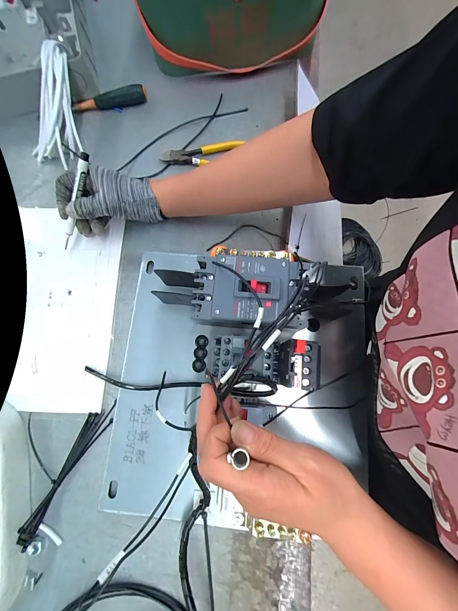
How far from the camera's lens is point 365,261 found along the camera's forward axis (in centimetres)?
99.4

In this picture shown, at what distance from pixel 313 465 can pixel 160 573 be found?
10.29 inches

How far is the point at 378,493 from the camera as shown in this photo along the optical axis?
0.278m

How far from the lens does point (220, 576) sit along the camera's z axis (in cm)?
29.0

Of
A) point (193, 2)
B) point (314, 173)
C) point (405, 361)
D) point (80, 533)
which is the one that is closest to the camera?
point (405, 361)

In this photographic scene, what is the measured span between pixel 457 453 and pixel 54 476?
40.0 centimetres

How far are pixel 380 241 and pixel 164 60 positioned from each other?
922 mm

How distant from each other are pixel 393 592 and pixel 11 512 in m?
0.374

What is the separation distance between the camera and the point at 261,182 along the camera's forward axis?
296 millimetres

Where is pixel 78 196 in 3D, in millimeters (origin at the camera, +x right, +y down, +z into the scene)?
(-192, -139, 327)

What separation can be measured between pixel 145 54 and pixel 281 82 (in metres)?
0.248

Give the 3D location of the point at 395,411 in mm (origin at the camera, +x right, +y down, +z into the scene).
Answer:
(142, 90, 218)

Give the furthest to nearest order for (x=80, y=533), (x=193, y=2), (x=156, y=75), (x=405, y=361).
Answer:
(x=156, y=75) → (x=193, y=2) → (x=80, y=533) → (x=405, y=361)

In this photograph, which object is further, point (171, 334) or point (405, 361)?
point (171, 334)

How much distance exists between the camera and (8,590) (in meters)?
0.271

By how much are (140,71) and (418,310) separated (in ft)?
1.861

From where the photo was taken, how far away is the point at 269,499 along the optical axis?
17.1 cm

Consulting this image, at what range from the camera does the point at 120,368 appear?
340mm

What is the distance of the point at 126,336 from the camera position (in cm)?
35.2

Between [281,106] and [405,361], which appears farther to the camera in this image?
[281,106]

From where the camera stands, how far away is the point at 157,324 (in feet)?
1.133

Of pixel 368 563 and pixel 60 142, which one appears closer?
pixel 368 563

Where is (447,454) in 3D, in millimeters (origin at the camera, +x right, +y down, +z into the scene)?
(124, 84, 145)
